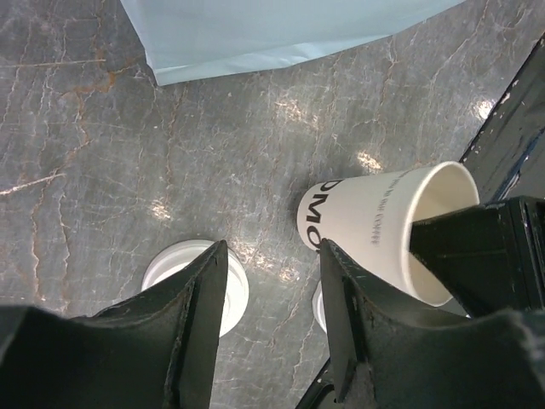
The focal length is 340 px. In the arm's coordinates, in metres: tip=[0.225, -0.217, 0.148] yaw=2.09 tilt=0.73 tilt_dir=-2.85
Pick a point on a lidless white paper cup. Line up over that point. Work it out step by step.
Lidless white paper cup: at (366, 213)
Going straight down, the gripper lands at: (242, 200)
Error right in the picture ≈ 0.066 m
Error up in the picture ≈ 0.003 m
Picture right, in the arm's axes = (cos(yaw), sin(yaw)) = (cos(2.09), sin(2.09)) = (-0.496, 0.868)
Picture up, in the arm's axes = (-sin(yaw), cos(yaw)) = (-0.868, -0.496)
Move = error right × picture right + error up × picture up = 0.066 × (-0.496, 0.868) + 0.003 × (-0.868, -0.496) = (-0.035, 0.056) m
Target = tip + move = (0.225, -0.217) + (-0.035, 0.056) = (0.190, -0.161) m
Distance to move = √((-0.035)² + 0.056²) = 0.066 m
Lined up already (within 0.02 m)? 0.066 ≥ 0.02, so no
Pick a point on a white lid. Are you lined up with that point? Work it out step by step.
White lid: at (174, 257)
Going straight down, the gripper lands at: (242, 200)
Error right in the picture ≈ -0.056 m
Error up in the picture ≈ -0.042 m
Picture right, in the arm's axes = (cos(yaw), sin(yaw)) = (cos(2.09), sin(2.09)) = (-0.496, 0.868)
Picture up, in the arm's axes = (-sin(yaw), cos(yaw)) = (-0.868, -0.496)
Move = error right × picture right + error up × picture up = -0.056 × (-0.496, 0.868) + (-0.042) × (-0.868, -0.496) = (0.064, -0.028) m
Target = tip + move = (0.225, -0.217) + (0.064, -0.028) = (0.289, -0.245) m
Distance to move = √(0.064² + (-0.028)²) = 0.070 m
Lined up (within 0.02 m)? 0.070 ≥ 0.02, so no
